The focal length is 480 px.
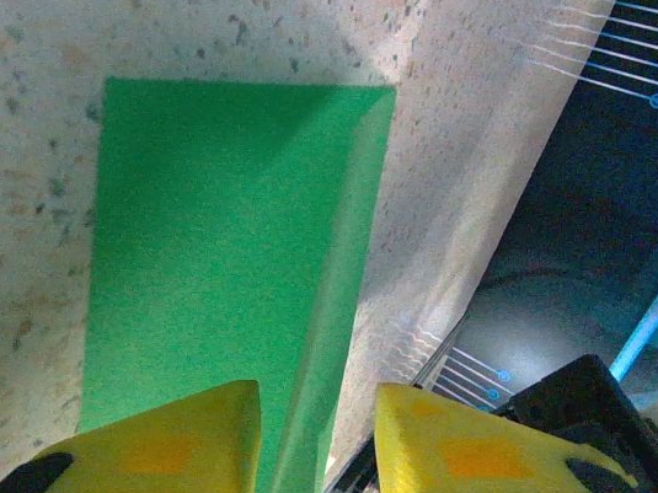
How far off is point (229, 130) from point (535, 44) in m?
0.255

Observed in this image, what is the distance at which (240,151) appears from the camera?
0.294 feet

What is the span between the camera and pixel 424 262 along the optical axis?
0.288 m

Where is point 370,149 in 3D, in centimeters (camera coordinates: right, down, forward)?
(1.2, -2.9, 14.2)

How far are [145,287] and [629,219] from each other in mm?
685

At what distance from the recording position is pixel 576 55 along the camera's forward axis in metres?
0.456

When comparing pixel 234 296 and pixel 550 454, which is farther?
pixel 234 296

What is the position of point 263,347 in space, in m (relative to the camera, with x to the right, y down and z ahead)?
(-0.019, 0.029, 0.139)

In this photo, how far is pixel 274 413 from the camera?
175 millimetres

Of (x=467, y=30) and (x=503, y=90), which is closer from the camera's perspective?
(x=467, y=30)

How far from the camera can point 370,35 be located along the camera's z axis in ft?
0.366

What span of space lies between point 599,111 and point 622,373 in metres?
0.351

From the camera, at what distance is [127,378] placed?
9.1 centimetres

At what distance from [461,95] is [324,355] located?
0.120 m

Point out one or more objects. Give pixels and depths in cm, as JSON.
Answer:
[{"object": "paper", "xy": [213, 246], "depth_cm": 9.6}]

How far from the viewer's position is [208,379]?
119mm

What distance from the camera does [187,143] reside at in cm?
7.7
